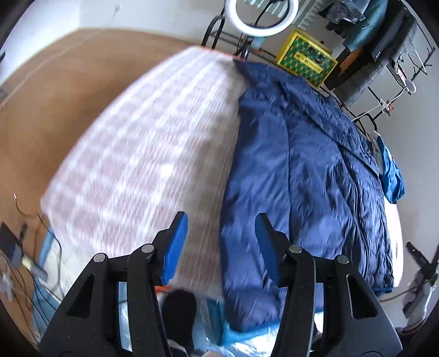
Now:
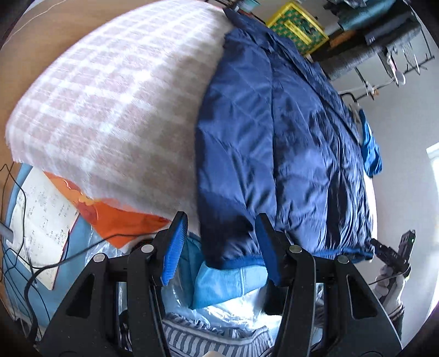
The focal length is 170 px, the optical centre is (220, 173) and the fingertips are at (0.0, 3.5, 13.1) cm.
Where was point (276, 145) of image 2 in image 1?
[292, 224]
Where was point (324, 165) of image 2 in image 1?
[339, 226]
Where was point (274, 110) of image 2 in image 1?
[291, 184]
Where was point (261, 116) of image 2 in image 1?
[279, 196]
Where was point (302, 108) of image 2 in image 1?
[319, 168]
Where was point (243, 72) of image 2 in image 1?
[260, 154]
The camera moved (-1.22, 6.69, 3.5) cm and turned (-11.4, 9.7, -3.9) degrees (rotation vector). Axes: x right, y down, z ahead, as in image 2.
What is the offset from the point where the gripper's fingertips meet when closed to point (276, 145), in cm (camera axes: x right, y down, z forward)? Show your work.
Match in image 1: (292, 224)
Lens distortion: too large to triangulate
Depth by eye ~ 20.5 cm
Right of the camera ~ 7.2 cm
Down from the camera ~ -3.5 cm
From the fingertips = (right, down, depth) - fingertips = (7.2, -3.5, 20.5) - (0.0, 3.5, 13.1) = (7.2, -7.0, 7.4) cm
Between the fingers? no
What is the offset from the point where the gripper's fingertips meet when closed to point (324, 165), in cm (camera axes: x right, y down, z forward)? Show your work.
Match in image 1: (339, 226)
Lens distortion: too large to triangulate
Depth by eye ~ 23.7 cm
Right of the camera ~ 17.0 cm
Down from the camera ~ -1.4 cm
From the fingertips = (right, down, depth) - fingertips = (17.0, -1.4, 23.7) - (0.0, 3.5, 13.1) = (17.0, -4.9, 10.6) cm
Between the fingers? no
